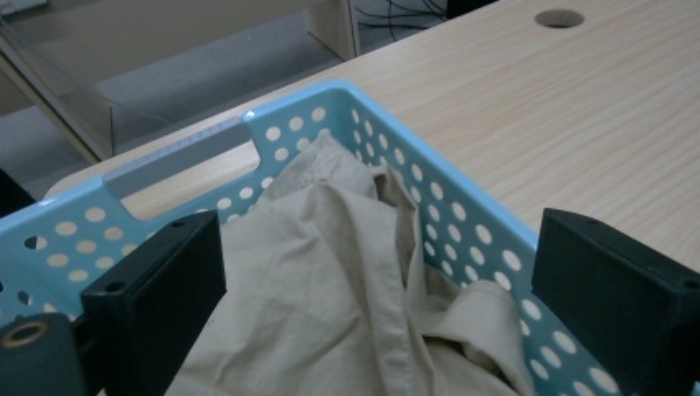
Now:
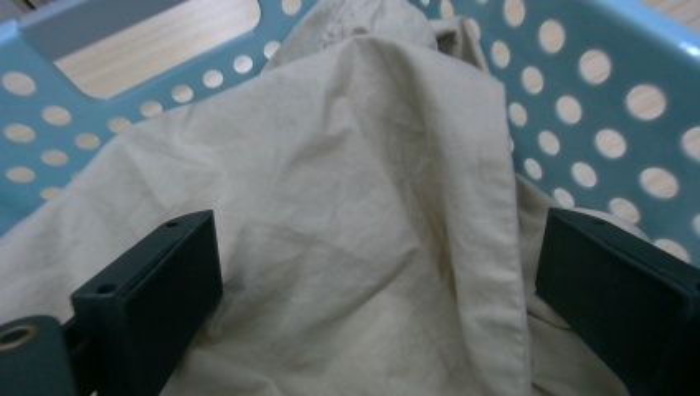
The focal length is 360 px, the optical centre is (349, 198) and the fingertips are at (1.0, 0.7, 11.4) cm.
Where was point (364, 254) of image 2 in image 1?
[325, 319]
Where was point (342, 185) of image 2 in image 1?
[313, 274]
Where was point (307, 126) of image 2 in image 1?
[290, 238]
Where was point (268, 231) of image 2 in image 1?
[262, 302]
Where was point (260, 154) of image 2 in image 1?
[259, 258]
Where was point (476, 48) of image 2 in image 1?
[402, 186]
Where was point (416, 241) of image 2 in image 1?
[360, 312]
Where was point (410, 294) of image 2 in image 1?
[356, 349]
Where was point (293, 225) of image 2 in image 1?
[279, 298]
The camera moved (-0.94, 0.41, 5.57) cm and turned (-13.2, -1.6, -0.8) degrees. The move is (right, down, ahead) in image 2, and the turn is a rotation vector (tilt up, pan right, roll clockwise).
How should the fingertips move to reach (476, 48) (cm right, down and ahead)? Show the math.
In image 1: (402, 186)
Lens distortion: small
Without the rotation = (402, 186) rotated by (13.2, 1.6, 0.8) degrees = (415, 101)
Parallax in x = 415 - 476 = -61 px
Pixels from centre = 415 - 349 = 66 px
Depth = (focal length * move right - pixels from centre * move ahead) / parallax = (360 * (-0.94) - 66 * 5.57) / (-61) = (-338.4 - 367.62) / (-61) = -706.02 / (-61) = 11.6 cm
Right of the camera = (x - centre x) * depth / focal length = (476 - 349) * 11.6 / 360 = 4.1 cm
Down from the camera = (y - centre y) * depth / focal length = (48 - 198) * 11.6 / 360 = -4.8 cm
Offset = (right, down, depth) - fingertips = (4.1, -4.8, 11.6) - (1.0, 0.7, 11.4) = (3.1, -5.5, 0.2) cm
Would closing now pinch that exact spot? no
